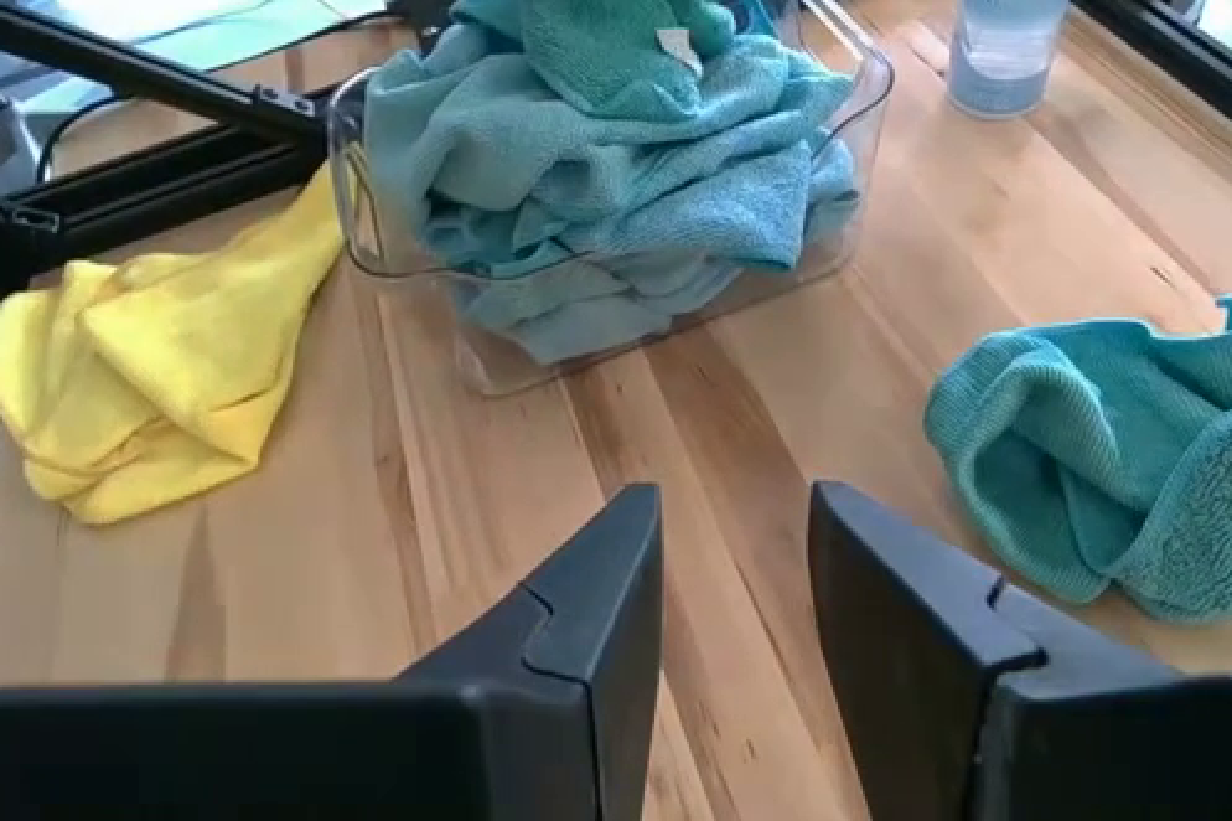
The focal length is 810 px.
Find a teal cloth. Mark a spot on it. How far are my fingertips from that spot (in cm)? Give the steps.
Where the fingertips would meet: at (745, 515), depth ≈ 10.9 cm
Teal cloth: at (1158, 472), depth ≈ 28.8 cm
Forward = object depth - fingertip depth = 28.8 - 10.9 = 17.9 cm
Right of the fingertips ≈ 16.7 cm
Down from the fingertips ≈ 1.5 cm
Total distance = √(forward² + right² + down²) = √(17.9² + 16.7² + 1.5²) = 24.5 cm
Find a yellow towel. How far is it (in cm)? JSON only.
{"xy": [140, 355], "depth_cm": 42.9}
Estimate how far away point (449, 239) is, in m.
0.376
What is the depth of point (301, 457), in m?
0.418
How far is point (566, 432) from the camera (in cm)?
40.3
